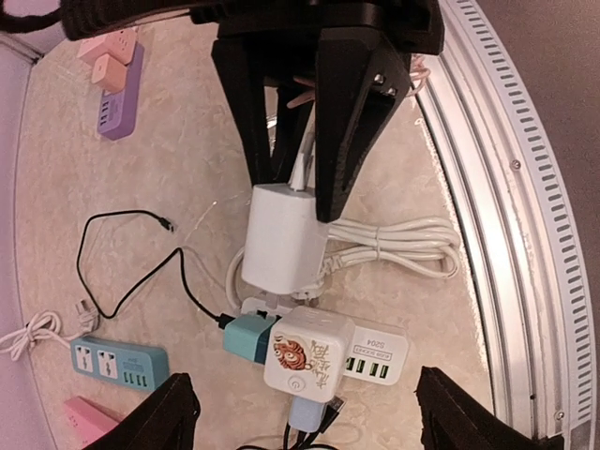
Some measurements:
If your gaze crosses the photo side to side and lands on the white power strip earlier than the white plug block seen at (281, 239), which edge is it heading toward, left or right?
left
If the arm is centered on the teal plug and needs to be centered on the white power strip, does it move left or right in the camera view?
right
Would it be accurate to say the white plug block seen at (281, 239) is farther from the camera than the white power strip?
no
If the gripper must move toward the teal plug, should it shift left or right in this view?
left
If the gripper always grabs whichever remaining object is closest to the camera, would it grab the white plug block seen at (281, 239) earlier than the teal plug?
yes
